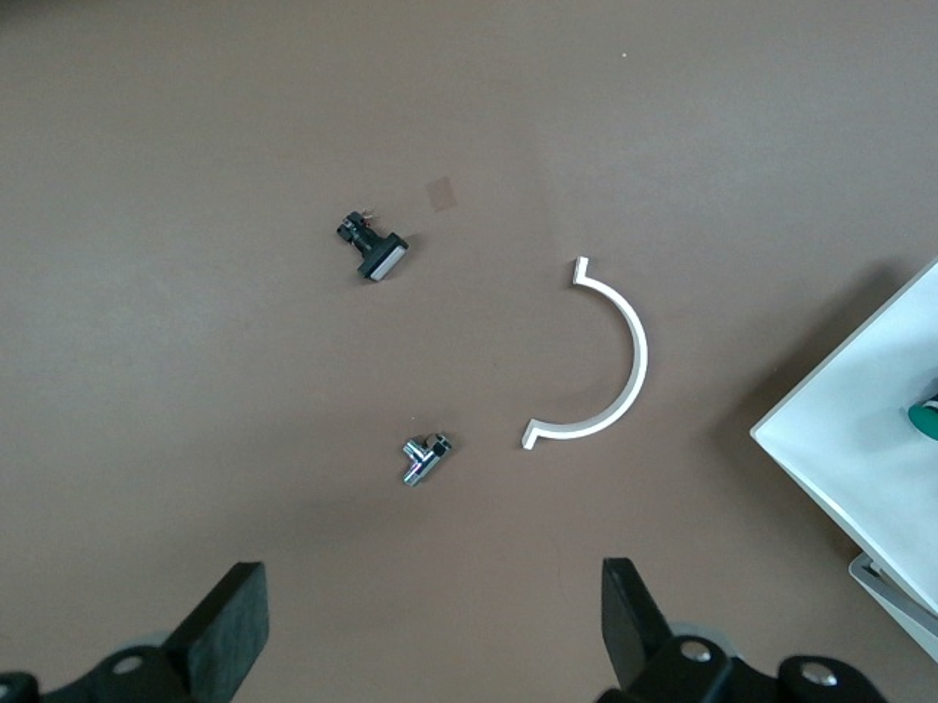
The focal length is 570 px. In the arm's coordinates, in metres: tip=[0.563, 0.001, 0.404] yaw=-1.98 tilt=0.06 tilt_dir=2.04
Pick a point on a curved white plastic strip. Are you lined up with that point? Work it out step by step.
Curved white plastic strip: at (597, 423)
Where the gripper would land: (479, 365)
Offset right in the image ≈ 0.116 m
Offset up in the image ≈ -0.058 m
Image right, in the arm's axes = (cos(yaw), sin(yaw)) = (cos(-1.98), sin(-1.98)) = (-0.398, -0.917)
Image up, in the arm's axes = (-sin(yaw), cos(yaw)) = (0.917, -0.398)
Move = offset right * image right + offset up * image up = 0.116 * (-0.398, -0.917) + (-0.058) * (0.917, -0.398) = (-0.099, -0.083) m
Target = tip + move = (0.563, 0.001) + (-0.099, -0.083) = (0.464, -0.082) m
Distance to move = sqrt((-0.099)^2 + (-0.083)^2) = 0.129 m
Lined up (within 0.02 m)? 0.129 >= 0.02, so no
